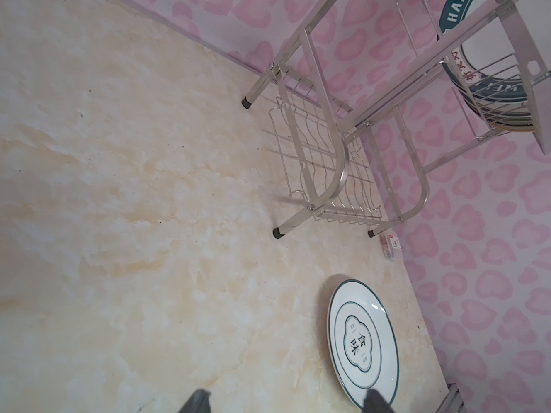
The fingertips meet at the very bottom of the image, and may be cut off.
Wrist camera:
Question: What distance separates the white plate at (362, 342) from the camera? No need to be exact.
Answer: about 489 mm

Question: how far left or right do the fingers have to go to be in line with the white plate at (362, 342)
No need to be exact.
Answer: right 142 mm

